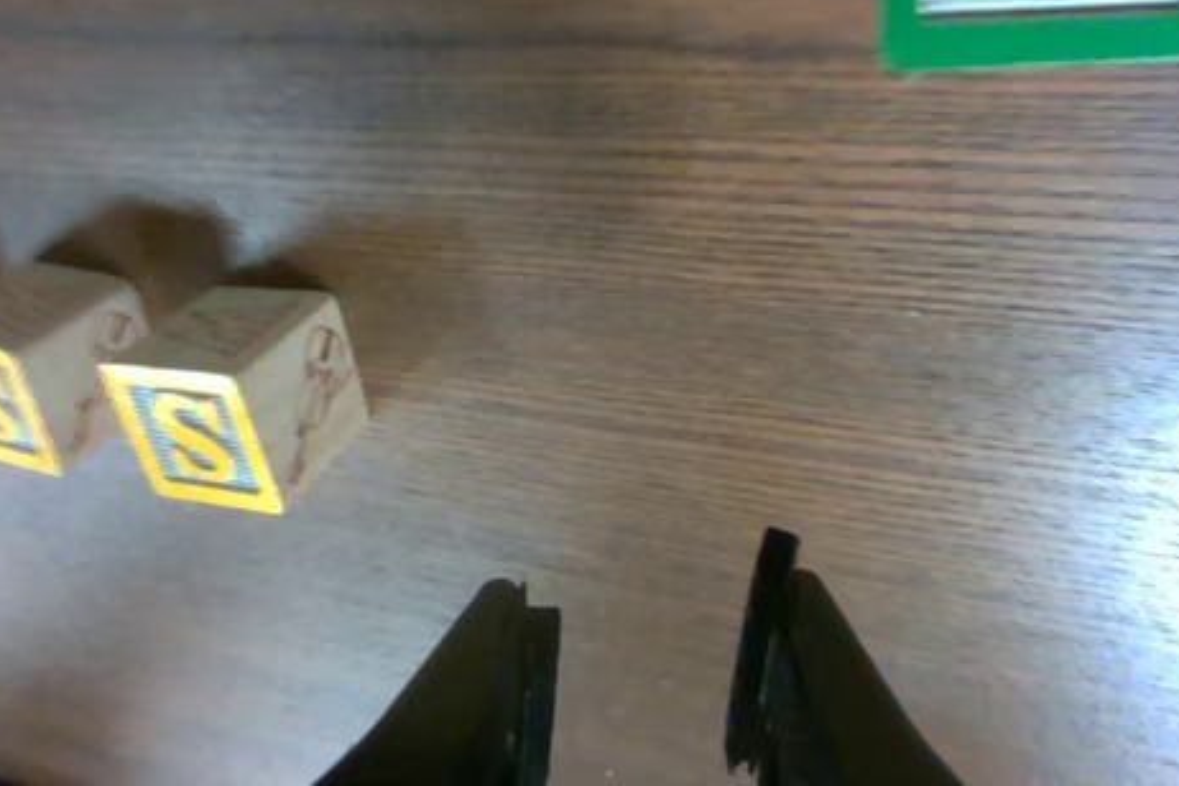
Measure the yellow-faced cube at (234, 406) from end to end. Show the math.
True span: about 4.1 cm
Edge pixels: (138, 453), (348, 353)
Span in the image = sqrt((348 - 138)^2 + (453 - 353)^2) = 233 px
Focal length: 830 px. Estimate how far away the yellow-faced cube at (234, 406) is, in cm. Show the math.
Distance = focal length * true span / span in the image = 830 * 4.1 / 233 = 14.6 cm
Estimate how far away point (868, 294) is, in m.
0.13
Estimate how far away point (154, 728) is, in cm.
28.3
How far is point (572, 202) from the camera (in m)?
0.13
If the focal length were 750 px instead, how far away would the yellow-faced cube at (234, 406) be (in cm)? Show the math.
Distance = focal length * true span / span in the image = 750 * 4.1 / 233 = 13.2 cm
